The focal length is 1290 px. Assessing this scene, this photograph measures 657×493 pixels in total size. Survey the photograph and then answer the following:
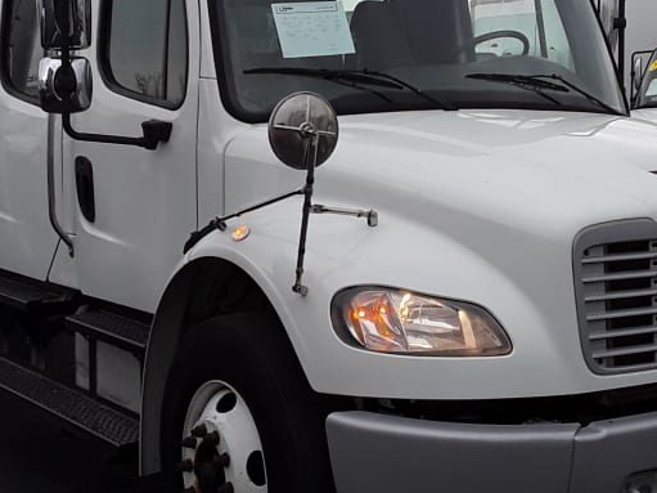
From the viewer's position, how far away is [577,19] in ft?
16.9

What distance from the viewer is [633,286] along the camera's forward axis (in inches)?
140

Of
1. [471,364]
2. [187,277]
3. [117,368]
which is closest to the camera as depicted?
[471,364]

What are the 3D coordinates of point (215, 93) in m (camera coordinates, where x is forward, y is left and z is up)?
(4.38, 0.38, 0.52)

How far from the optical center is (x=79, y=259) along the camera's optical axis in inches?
209

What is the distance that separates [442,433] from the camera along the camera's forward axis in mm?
3379

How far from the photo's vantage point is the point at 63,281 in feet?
18.1

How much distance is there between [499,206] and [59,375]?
2670 millimetres

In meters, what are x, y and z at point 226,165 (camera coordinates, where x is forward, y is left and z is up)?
(4.30, 0.34, 0.27)

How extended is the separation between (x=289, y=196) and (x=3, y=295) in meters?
2.24

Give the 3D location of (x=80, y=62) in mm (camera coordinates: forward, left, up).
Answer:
(4961, 954, 709)

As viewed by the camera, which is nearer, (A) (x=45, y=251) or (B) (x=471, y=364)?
(B) (x=471, y=364)

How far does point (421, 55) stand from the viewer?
4.59 metres

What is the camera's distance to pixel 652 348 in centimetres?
357

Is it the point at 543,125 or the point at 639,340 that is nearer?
the point at 639,340

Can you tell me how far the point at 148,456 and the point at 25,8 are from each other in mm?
2361

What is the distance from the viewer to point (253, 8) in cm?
444

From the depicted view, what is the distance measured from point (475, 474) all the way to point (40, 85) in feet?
9.04

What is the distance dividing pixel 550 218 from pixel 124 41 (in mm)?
2089

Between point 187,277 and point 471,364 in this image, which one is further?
point 187,277

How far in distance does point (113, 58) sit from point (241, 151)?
0.97m

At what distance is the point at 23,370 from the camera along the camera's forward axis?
5761 mm

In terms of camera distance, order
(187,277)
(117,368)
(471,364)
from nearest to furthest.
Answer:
(471,364)
(187,277)
(117,368)
